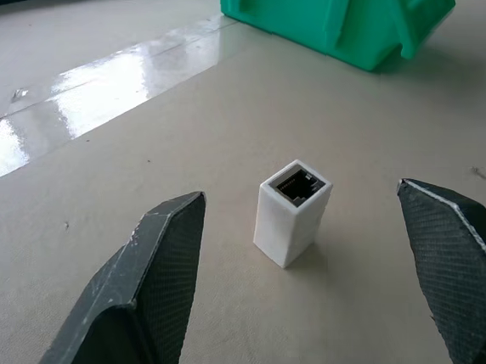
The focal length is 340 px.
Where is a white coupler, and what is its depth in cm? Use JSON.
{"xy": [291, 210], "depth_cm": 10.7}
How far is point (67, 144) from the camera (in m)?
0.166
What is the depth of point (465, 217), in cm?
7.2
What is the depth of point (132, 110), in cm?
19.2
